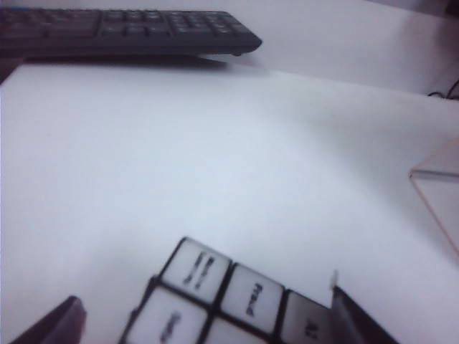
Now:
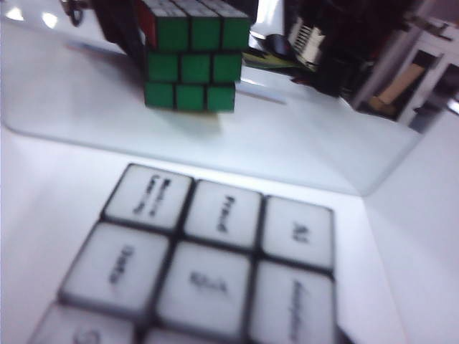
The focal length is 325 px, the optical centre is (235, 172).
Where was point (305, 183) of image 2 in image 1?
out of view
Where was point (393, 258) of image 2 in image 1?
out of view
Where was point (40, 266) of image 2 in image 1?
out of view
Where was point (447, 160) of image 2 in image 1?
out of view
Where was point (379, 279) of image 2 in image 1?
out of view
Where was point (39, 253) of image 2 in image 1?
out of view
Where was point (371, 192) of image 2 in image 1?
out of view
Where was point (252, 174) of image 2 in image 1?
out of view
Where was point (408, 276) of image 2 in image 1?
out of view
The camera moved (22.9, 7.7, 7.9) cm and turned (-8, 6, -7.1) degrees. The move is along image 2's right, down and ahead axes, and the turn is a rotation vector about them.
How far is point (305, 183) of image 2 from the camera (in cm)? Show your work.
In image 1: out of view, so can't triangulate
Depth by eye ≈ 19.7 cm
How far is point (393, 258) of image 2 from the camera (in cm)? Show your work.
In image 1: out of view, so can't triangulate
Depth by eye ≈ 18.6 cm
